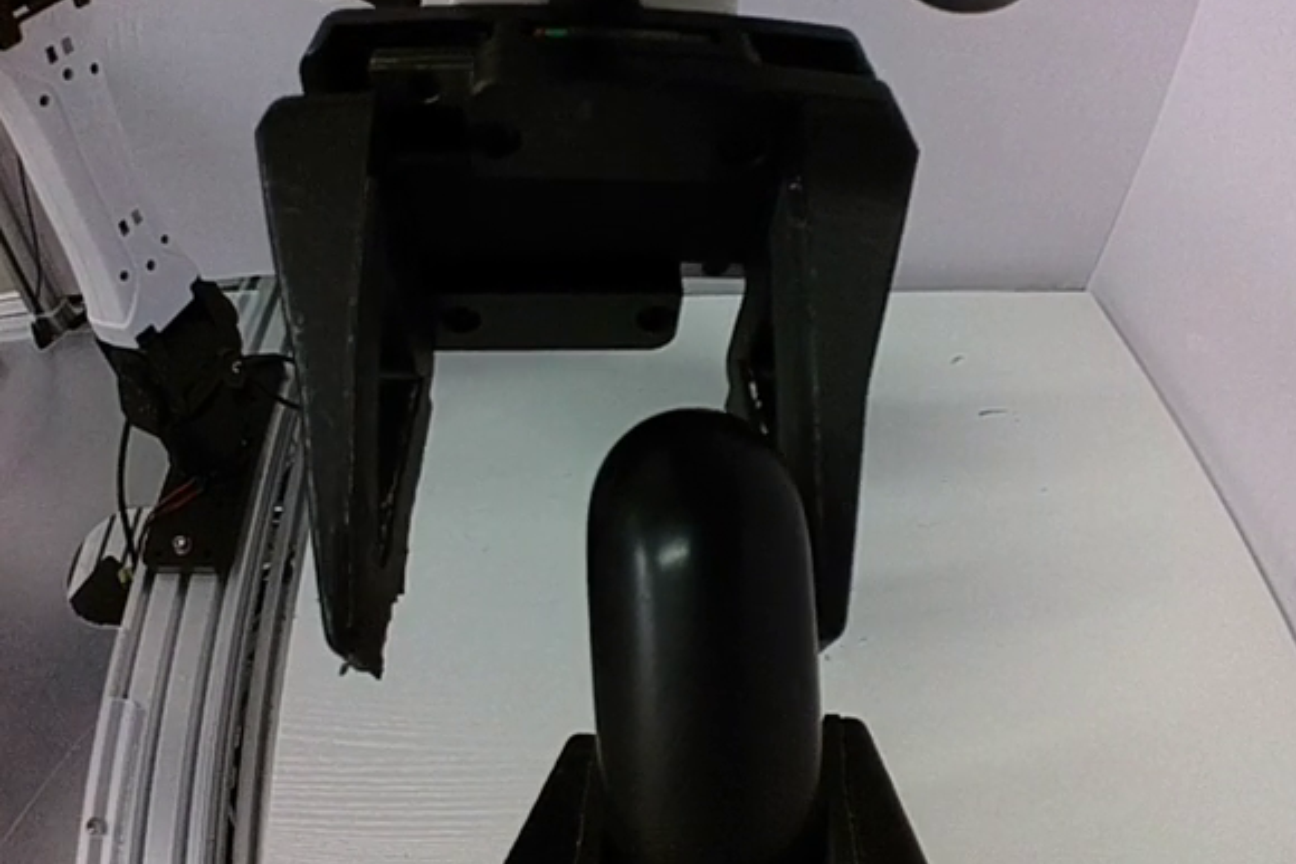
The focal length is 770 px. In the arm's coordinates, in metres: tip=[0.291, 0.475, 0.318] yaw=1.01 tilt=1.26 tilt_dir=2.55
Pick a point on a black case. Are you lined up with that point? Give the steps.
Black case: at (696, 601)
Going straight down, the gripper lands at: (694, 770)
Error right in the image: about -0.003 m
Error up in the image: about 0.004 m
Image right, in the arm's axes = (cos(yaw), sin(yaw)) = (cos(1.01), sin(1.01)) = (0.532, 0.847)
Image up, in the arm's axes = (-sin(yaw), cos(yaw)) = (-0.847, 0.532)
Move = error right * image right + error up * image up = -0.003 * (0.532, 0.847) + 0.004 * (-0.847, 0.532) = (-0.005, 0.000) m
Goal = tip + move = (0.291, 0.475) + (-0.005, 0.000) = (0.286, 0.475) m
Distance to move = sqrt((-0.005)^2 + 0.000^2) = 0.005 m
Lined up (within 0.02 m)? 0.005 < 0.02, so yes
